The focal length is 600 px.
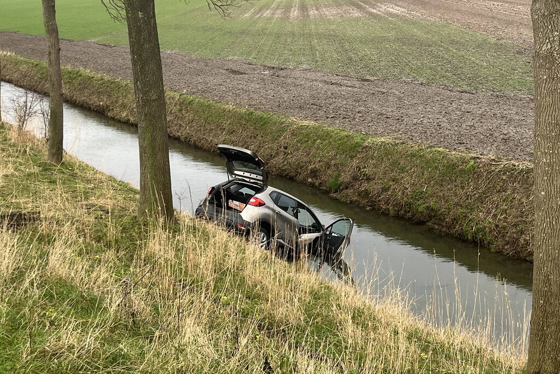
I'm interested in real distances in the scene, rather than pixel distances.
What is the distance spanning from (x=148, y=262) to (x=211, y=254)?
3.28 ft

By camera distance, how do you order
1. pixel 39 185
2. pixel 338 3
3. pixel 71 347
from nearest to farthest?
pixel 71 347, pixel 39 185, pixel 338 3

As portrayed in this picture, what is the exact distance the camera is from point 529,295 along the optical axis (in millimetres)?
13727

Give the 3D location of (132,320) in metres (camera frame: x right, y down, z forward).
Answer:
(-1.61, 1.45, 6.61)

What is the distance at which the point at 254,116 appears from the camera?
84.1 ft

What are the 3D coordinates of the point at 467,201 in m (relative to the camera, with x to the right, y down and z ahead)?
(5.34, 0.40, 17.20)

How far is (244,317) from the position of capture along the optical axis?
798cm

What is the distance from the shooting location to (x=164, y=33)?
5900 cm

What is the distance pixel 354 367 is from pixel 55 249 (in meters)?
4.41

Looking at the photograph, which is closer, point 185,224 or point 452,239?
point 185,224

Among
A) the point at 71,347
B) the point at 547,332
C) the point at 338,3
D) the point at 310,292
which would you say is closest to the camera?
the point at 71,347

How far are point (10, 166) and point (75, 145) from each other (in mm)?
11059

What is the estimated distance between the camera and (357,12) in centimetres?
6506

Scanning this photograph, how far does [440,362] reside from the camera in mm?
7559

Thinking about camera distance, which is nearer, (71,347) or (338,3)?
(71,347)

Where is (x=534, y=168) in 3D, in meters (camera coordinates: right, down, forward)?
(2.84, -0.21, 6.74)

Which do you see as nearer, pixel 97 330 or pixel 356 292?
pixel 97 330

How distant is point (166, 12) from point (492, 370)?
237 ft

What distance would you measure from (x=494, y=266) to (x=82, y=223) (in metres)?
9.98

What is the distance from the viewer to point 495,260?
609 inches

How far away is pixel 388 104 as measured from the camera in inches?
1078

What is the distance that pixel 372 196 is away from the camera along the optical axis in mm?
19078

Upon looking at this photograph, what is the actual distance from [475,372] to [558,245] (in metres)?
1.83
